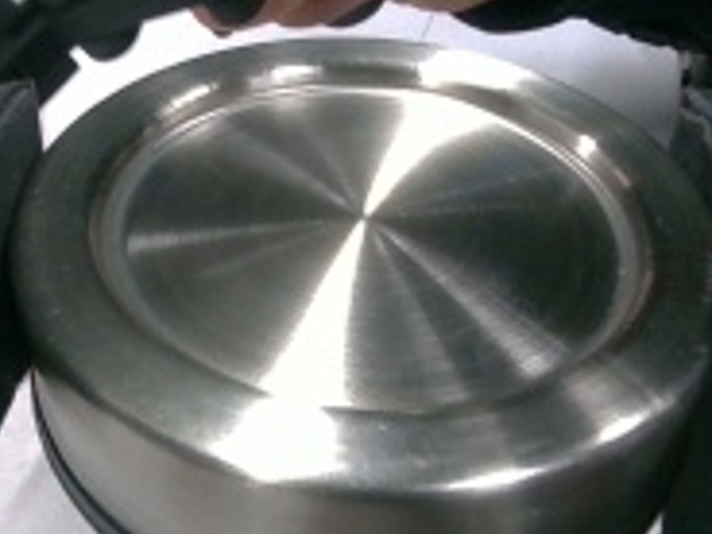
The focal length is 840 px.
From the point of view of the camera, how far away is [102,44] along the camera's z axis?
0.13 meters

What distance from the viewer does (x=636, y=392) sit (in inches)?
3.01

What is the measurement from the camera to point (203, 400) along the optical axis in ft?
0.24

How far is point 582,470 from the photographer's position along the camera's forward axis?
72 mm

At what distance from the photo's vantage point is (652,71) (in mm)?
358

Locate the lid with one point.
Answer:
(373, 257)

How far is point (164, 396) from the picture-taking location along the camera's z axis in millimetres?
72

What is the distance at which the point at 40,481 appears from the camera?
0.21 metres

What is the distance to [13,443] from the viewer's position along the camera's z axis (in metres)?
0.22

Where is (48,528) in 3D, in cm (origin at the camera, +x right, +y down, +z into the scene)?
(-7.6, 6.4, 20.5)
